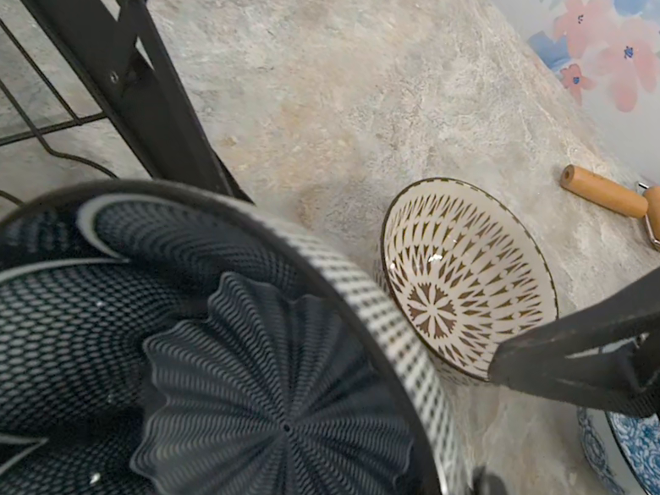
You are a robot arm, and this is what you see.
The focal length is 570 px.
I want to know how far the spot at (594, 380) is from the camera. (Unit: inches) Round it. Measured from the camera, the spot at (594, 380) is 7 inches away.
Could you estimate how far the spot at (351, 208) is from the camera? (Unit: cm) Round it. The spot at (351, 208) is at a depth of 36 centimeters.
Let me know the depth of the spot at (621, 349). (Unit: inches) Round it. From where the picture was taken, the spot at (621, 349) is about 7 inches away.
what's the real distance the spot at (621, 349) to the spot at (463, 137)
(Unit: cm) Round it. distance from the spot at (621, 349) to the spot at (463, 137) is roughly 29 centimeters
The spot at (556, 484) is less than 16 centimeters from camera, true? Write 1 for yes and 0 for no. 0
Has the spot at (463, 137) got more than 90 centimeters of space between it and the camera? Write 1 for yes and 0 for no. 0
